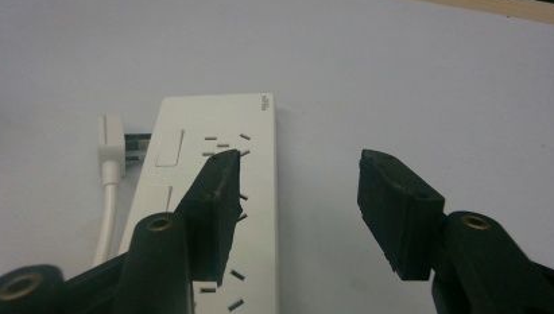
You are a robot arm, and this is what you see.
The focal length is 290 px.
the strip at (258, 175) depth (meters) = 0.18
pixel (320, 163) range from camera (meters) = 0.21
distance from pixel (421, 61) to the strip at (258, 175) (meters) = 0.20
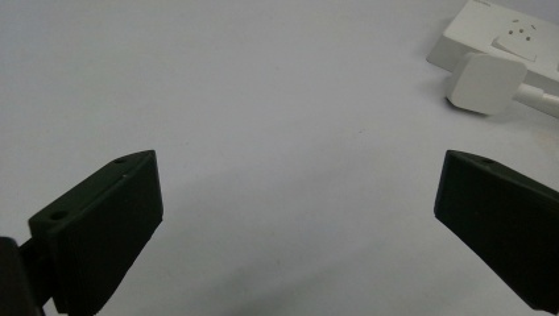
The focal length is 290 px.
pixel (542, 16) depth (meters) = 0.30
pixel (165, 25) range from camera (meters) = 0.23
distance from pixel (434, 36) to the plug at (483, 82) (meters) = 0.09
